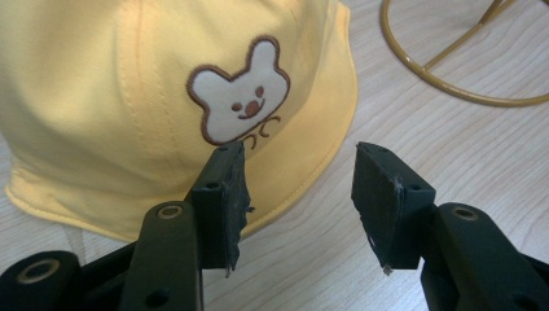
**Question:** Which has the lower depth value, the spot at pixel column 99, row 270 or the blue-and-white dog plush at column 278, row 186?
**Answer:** Blue-and-white dog plush not visible.

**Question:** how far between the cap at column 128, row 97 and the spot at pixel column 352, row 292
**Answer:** Approx. 14.1 centimeters.

